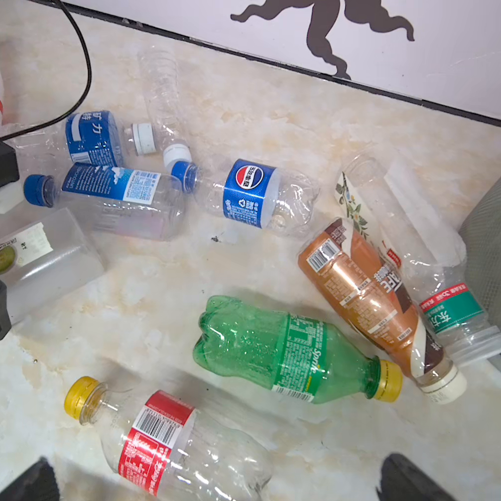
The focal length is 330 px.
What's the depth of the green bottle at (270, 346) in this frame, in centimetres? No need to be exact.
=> Roughly 25 centimetres.
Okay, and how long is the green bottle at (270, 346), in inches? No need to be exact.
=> Roughly 6 inches.
